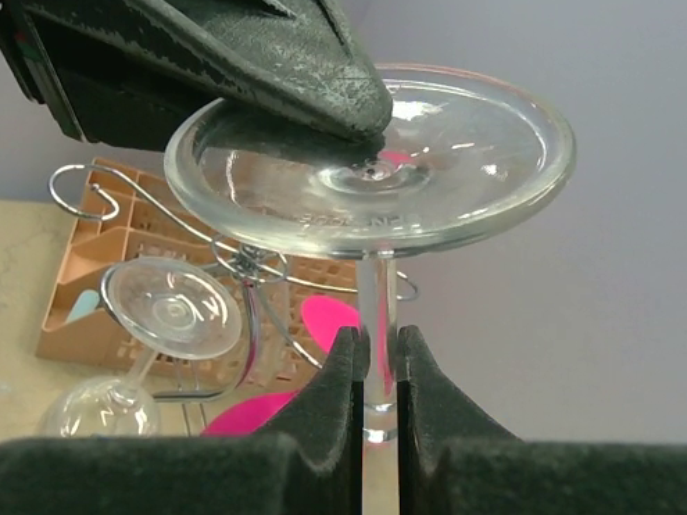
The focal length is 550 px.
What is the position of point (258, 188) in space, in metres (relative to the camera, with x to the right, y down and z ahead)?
(-0.015, -0.012, 0.097)

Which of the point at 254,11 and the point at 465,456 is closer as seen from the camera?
the point at 465,456

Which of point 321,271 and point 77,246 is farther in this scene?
point 77,246

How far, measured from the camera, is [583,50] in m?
0.686

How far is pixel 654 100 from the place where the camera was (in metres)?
0.624

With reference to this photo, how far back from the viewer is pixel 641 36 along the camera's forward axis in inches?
24.96

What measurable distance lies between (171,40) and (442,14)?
842mm

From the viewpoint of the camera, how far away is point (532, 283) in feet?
2.422

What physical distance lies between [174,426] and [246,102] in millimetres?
592

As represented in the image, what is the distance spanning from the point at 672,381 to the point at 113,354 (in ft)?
2.150

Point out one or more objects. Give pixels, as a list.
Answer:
- thin stem (378,301)

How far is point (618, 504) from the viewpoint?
3.0 cm

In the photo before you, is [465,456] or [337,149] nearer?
[465,456]

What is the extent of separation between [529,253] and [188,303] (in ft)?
1.848

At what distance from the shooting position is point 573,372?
69.3 centimetres

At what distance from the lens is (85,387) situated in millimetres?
323

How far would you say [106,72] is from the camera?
124 mm

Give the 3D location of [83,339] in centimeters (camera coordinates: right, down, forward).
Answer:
(-28.8, 9.2, 62.5)
